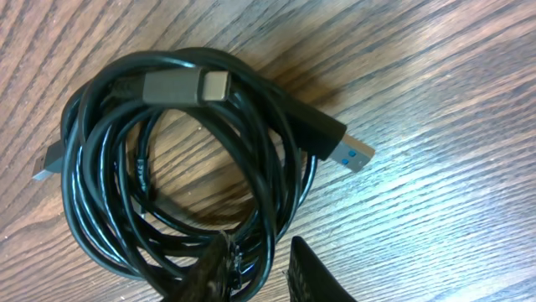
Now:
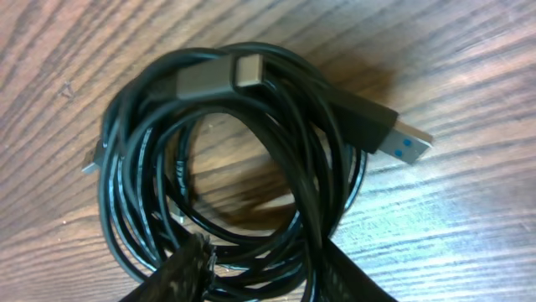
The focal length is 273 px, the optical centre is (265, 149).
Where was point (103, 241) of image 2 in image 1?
[48, 248]
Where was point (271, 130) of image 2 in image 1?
moved
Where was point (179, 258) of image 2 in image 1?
on the gripper
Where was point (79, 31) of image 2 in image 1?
out of view
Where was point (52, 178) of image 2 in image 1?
out of view
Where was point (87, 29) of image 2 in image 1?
out of view
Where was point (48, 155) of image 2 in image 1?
out of view
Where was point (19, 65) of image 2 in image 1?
out of view
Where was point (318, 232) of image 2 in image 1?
on the gripper
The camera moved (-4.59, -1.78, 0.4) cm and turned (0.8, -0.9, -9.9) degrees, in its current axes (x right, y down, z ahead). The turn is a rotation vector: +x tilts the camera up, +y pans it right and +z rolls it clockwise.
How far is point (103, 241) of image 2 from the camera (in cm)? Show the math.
Match in image 1: (48, 248)
Lens distortion: small
Without the rotation = (48, 248) rotated by (-0.8, 0.9, 9.9) degrees = (40, 213)
Disparity in x = 40 - 103 = -63 px
Pixels from centre = 40 - 265 = -225 px
Depth = (focal length · move right - pixels from centre · move ahead) / disparity = (273 · (-4.59) - (-225) · 0.4) / (-63) = (-1253.07 - (-90)) / (-63) = -1163.07 / (-63) = 18.5 cm
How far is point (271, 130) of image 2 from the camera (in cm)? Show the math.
Match in image 1: it moved, so can't triangulate
Estimated depth ≈ 9.2 cm
